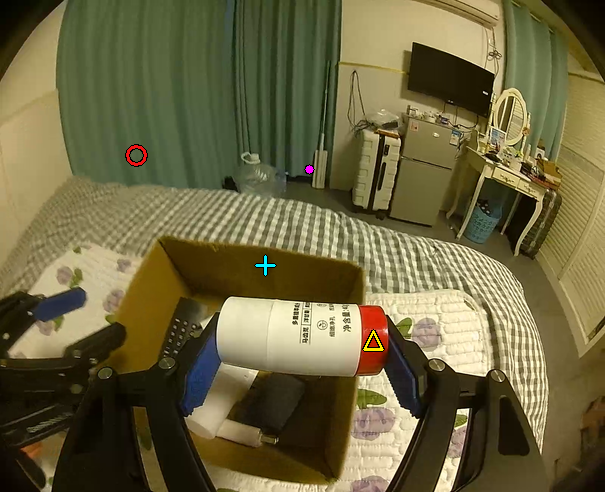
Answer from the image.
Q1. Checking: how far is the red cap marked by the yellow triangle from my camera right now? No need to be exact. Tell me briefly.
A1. Somewhere near 9 cm.

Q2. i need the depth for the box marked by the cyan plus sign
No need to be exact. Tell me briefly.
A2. Somewhere near 22 cm.

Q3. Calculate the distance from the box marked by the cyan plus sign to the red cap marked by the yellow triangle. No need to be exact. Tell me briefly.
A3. Close to 15 cm.

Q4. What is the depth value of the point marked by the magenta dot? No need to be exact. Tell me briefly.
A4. Depth: 210 cm.

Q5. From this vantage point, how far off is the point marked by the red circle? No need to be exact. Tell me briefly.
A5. Close to 97 cm.

